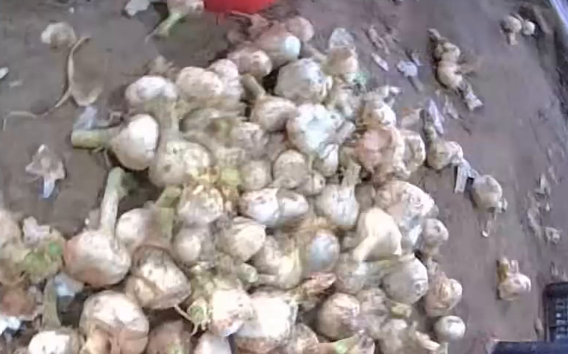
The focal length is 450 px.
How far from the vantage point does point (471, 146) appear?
36.47 inches

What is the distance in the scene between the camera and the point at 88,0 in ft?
1.691

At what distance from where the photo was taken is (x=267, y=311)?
0.434m

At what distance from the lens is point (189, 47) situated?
0.589 metres

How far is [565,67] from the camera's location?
5.321 ft

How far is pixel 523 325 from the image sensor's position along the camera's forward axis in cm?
89.4

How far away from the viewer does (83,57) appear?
1.582 feet

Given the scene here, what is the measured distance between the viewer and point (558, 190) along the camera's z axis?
1223 mm

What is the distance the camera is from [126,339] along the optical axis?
0.365m
